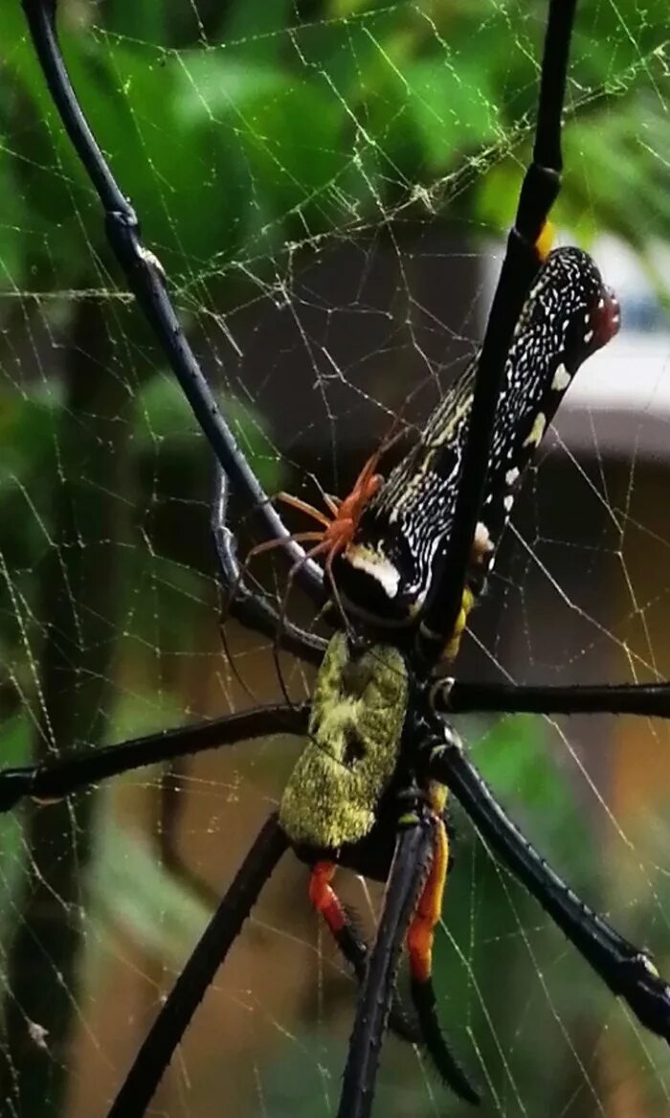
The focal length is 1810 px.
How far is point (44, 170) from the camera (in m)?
0.193
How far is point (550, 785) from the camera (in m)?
0.187
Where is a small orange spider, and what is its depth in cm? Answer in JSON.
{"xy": [332, 523], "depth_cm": 13.2}
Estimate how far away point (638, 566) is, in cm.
18.4
